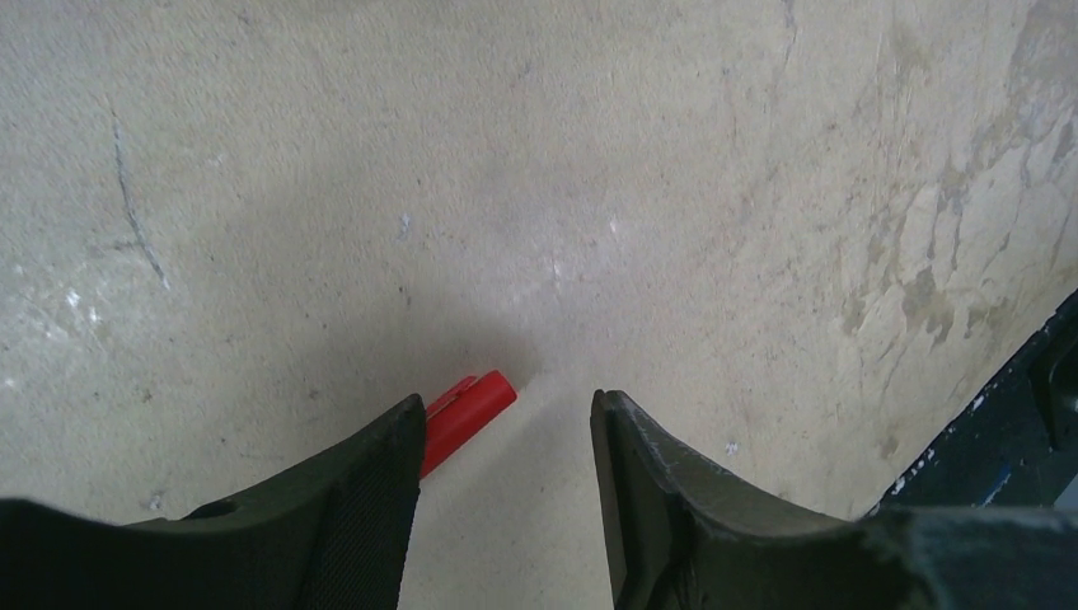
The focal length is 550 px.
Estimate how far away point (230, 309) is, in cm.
13.0
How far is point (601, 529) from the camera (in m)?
0.195
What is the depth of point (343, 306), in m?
0.142
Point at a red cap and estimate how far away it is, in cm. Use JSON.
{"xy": [468, 409], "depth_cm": 15.5}
